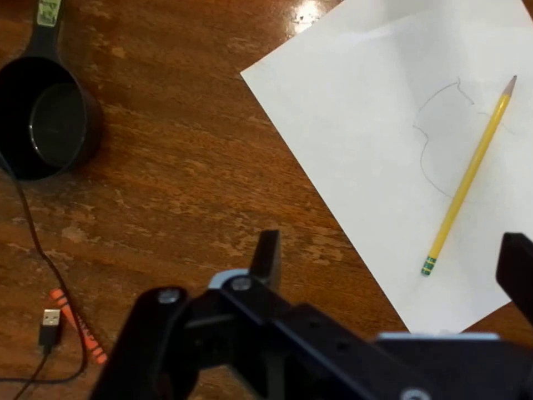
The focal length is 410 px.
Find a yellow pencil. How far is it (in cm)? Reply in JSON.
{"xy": [469, 171], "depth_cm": 33.3}
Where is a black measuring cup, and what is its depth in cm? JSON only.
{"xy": [61, 124], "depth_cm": 34.2}
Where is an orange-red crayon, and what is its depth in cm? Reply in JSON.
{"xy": [92, 344], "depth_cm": 34.9}
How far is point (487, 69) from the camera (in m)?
0.329
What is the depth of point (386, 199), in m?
0.338
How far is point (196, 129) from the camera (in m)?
0.340
